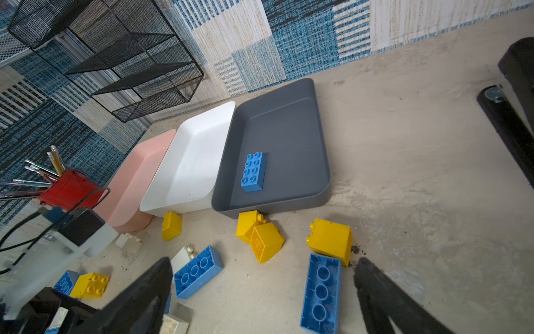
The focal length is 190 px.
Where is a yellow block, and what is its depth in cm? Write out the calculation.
Pixel: (329, 237)
Edges: (326, 255), (335, 223)
Apparent size = sqrt((335 - 326)^2 + (255 - 223)^2) = 33 px
Real size ≈ 3.3 cm
Distance from the camera = focal length * real size / apparent size = 190 * 3.3 / 33 = 19.0 cm
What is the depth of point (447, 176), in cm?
21.7
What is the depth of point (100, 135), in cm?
68.1
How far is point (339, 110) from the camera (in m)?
0.353
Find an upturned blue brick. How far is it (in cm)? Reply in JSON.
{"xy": [321, 292], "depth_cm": 19.2}
